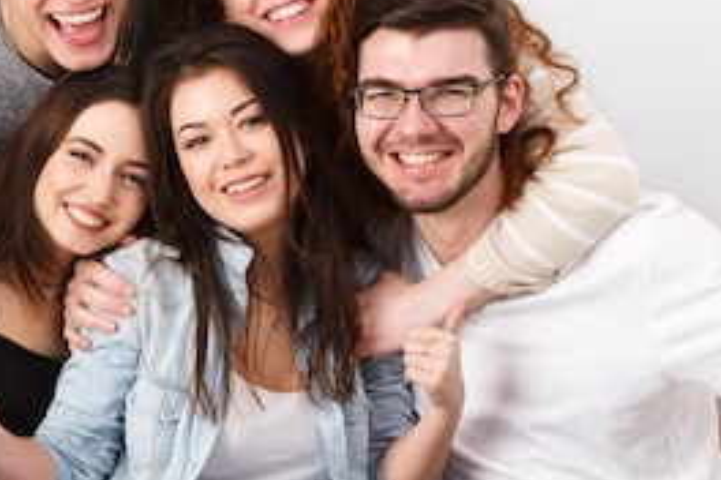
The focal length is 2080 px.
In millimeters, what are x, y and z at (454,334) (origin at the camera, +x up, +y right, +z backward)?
(-110, 109, -2436)

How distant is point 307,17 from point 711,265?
59cm

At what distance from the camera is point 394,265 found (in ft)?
8.70

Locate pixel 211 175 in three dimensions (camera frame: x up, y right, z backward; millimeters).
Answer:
(74, -172, -2398)

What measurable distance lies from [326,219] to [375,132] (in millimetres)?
126

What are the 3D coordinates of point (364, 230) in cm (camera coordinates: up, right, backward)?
(1, 0, -261)

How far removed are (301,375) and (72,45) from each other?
1.62 ft

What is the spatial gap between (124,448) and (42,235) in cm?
28

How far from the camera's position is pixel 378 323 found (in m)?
2.52

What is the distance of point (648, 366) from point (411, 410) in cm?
30

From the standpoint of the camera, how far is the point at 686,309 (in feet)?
8.11

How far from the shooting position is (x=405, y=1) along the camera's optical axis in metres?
2.46

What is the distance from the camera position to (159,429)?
94.6 inches

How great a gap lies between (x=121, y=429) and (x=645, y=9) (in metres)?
1.27

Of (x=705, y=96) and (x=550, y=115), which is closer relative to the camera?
(x=550, y=115)

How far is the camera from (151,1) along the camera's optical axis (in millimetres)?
2765

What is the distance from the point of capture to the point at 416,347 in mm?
2380

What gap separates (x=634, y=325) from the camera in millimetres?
2499

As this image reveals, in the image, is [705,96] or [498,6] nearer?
[498,6]

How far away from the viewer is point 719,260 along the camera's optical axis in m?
2.48
